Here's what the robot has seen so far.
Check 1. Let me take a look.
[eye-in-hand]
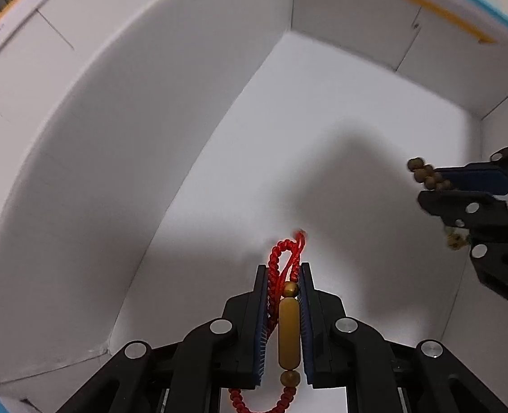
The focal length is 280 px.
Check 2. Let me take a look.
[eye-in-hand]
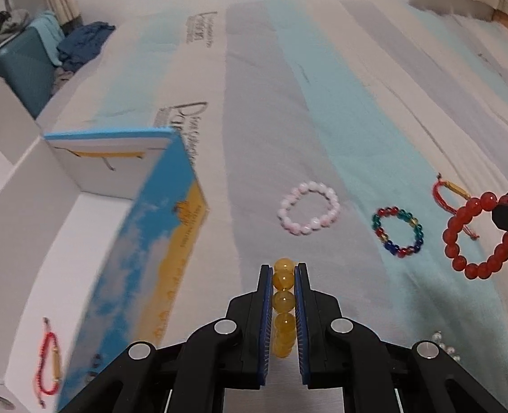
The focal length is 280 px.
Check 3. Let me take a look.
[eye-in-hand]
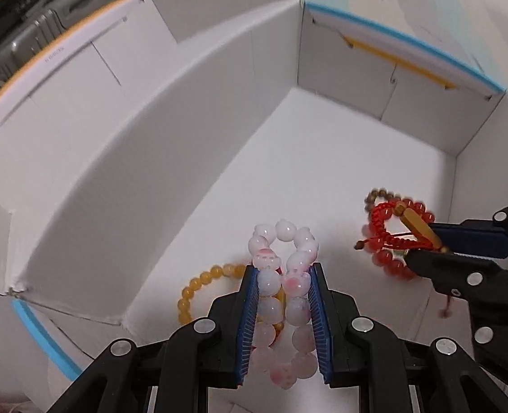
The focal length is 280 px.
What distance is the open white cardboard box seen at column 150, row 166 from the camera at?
17.0 cm
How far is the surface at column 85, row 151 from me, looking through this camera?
28.3 cm
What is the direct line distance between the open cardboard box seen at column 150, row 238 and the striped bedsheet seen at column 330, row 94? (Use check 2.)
42.5 cm
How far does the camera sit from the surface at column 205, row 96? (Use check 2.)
51.4 cm
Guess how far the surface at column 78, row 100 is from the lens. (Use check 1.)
8.2 cm
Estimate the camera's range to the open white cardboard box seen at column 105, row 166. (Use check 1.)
11.3 cm
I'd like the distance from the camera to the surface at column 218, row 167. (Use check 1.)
19.5 cm
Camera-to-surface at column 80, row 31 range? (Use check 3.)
25.4 cm
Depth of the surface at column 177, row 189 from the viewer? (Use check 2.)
24.9 cm
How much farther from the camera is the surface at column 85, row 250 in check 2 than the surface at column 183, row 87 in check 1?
16.5 cm
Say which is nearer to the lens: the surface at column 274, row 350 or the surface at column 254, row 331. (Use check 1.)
the surface at column 254, row 331
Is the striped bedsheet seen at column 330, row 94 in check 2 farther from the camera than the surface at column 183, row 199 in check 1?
yes
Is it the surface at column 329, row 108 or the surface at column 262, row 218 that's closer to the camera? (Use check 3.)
the surface at column 262, row 218
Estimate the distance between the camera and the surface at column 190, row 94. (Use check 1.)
15.3 cm
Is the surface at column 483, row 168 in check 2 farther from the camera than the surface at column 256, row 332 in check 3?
yes
